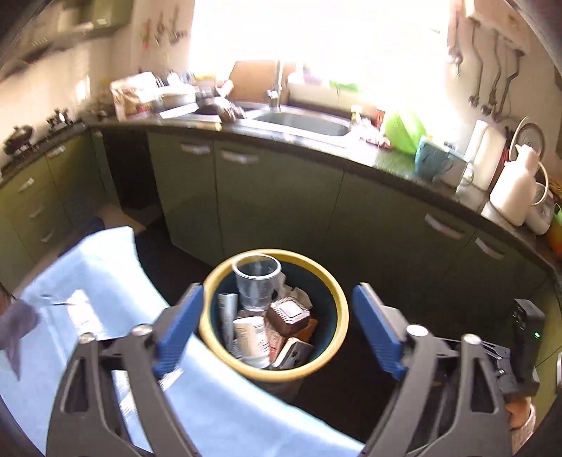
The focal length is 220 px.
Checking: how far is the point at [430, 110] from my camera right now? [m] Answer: 0.668
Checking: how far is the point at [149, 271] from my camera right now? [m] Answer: 1.047
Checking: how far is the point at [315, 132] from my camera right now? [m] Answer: 0.847
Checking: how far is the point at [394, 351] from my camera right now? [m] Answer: 0.062
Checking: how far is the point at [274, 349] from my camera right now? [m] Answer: 0.308
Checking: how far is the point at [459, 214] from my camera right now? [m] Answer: 0.396
